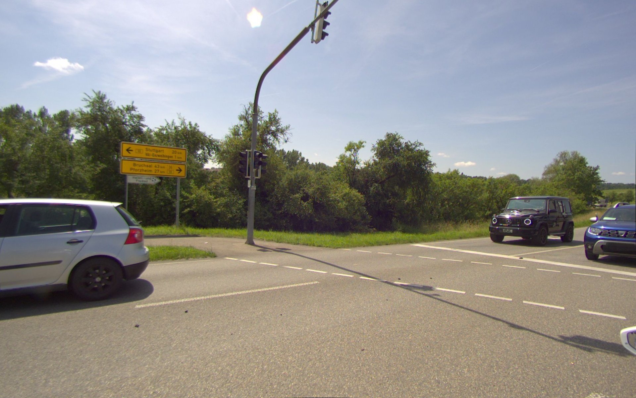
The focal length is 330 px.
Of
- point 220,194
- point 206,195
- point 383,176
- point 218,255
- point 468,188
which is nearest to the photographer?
point 218,255

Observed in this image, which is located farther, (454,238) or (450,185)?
(450,185)

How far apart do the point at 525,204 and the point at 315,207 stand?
12.0m

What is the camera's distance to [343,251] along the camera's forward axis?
33.0ft

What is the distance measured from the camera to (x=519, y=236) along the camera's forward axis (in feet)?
50.3

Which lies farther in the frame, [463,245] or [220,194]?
[220,194]

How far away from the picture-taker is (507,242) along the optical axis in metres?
13.1

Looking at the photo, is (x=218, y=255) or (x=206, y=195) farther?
(x=206, y=195)

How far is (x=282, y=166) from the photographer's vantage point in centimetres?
2164

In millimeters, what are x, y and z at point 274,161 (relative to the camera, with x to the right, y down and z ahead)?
(-3201, -2687, 22628)

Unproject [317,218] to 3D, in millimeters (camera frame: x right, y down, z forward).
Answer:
(-184, 985, 19873)

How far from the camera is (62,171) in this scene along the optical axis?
44.3 feet

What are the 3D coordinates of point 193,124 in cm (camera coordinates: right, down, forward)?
(-780, -456, 2008)

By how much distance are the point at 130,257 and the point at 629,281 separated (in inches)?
366

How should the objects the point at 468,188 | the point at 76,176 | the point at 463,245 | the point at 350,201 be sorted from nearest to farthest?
the point at 463,245 < the point at 76,176 < the point at 350,201 < the point at 468,188

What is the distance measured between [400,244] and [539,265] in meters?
4.53

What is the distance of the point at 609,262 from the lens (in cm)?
867

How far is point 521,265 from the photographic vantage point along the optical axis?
8.09m

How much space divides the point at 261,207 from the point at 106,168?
28.1 ft

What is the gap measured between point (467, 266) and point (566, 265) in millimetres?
2724

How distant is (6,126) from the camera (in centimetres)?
1475

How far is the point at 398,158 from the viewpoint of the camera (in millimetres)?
24446

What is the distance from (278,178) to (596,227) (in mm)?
17486
